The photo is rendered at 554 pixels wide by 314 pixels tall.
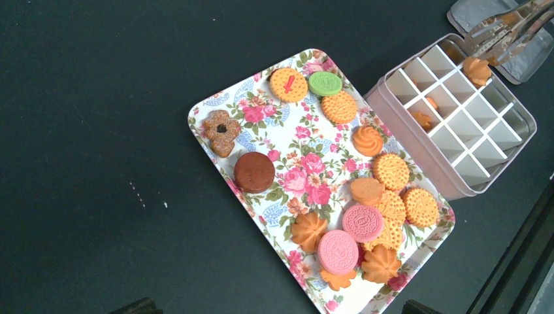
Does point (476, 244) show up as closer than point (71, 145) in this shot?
No

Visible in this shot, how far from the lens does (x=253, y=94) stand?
1.159ft

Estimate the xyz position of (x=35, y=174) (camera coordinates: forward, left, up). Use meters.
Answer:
(0.268, 0.232, -0.014)

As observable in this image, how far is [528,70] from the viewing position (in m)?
0.51

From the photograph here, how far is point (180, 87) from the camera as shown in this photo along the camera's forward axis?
334 mm

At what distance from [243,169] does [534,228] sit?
42.4 centimetres

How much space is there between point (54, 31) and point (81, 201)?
7.95 inches

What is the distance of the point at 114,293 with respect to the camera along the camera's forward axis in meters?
0.25

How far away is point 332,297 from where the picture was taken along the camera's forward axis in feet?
0.97

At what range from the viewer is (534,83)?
0.51 meters

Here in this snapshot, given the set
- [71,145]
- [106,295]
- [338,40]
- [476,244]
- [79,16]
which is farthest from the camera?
[338,40]

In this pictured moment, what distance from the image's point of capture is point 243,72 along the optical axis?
36.3cm

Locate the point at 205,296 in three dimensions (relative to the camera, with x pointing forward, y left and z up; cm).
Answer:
(27.0, 7.1, -13.1)

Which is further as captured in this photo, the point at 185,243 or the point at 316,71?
the point at 316,71

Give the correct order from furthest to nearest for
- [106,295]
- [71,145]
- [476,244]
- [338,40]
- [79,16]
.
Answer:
[338,40] → [476,244] → [79,16] → [71,145] → [106,295]

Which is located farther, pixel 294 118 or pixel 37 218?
pixel 294 118

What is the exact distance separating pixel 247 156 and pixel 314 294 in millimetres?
159

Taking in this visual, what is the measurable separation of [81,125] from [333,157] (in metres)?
0.28

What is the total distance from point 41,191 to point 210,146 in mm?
162

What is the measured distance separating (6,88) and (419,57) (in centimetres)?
48.2

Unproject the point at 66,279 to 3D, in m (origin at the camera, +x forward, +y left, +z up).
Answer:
(0.247, 0.187, -0.105)

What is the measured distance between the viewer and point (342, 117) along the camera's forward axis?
363mm

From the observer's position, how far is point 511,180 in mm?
419
